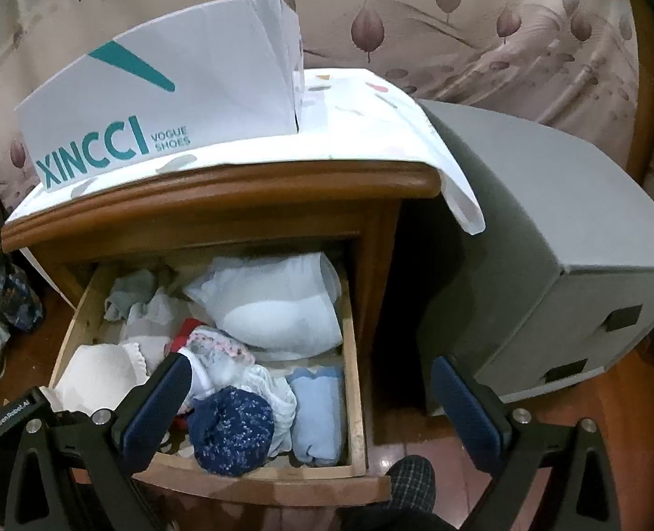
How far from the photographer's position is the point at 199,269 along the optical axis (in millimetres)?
404

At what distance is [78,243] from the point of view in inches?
8.80

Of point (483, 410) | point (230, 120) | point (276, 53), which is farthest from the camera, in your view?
point (230, 120)

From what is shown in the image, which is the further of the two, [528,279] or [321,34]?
[321,34]

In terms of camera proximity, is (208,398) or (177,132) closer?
(177,132)

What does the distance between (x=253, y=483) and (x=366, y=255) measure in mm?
220

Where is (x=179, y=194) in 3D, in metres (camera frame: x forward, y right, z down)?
(0.173, -0.100, -0.050)

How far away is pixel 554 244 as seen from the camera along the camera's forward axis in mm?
160

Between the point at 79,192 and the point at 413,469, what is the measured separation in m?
0.593

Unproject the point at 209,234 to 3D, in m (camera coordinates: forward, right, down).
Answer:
(0.236, -0.103, -0.028)

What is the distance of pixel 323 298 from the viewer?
0.808 ft

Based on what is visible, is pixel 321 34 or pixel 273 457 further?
pixel 321 34

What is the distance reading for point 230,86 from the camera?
0.538 feet

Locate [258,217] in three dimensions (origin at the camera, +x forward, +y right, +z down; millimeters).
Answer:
(226, -56, -40)

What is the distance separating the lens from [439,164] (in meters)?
0.171

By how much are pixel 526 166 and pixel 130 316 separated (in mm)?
529

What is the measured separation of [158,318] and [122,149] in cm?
21.5

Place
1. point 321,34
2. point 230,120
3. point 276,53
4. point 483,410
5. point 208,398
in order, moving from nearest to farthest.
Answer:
point 483,410, point 276,53, point 230,120, point 208,398, point 321,34

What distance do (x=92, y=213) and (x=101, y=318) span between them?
0.802 feet

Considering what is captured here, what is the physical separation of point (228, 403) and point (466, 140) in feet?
1.229

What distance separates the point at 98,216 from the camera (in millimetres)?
173

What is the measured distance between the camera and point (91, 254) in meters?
0.240

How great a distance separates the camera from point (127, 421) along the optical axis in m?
0.057
